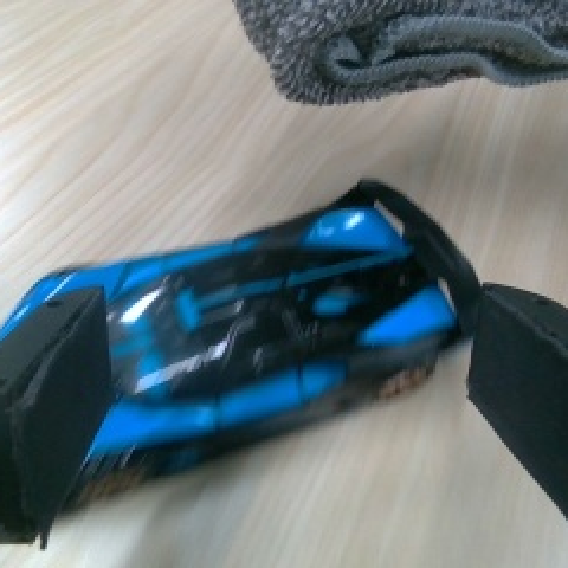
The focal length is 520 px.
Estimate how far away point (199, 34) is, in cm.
29.7
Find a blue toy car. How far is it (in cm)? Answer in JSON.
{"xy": [278, 325], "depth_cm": 14.4}
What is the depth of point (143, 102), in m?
0.254
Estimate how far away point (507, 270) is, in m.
0.205
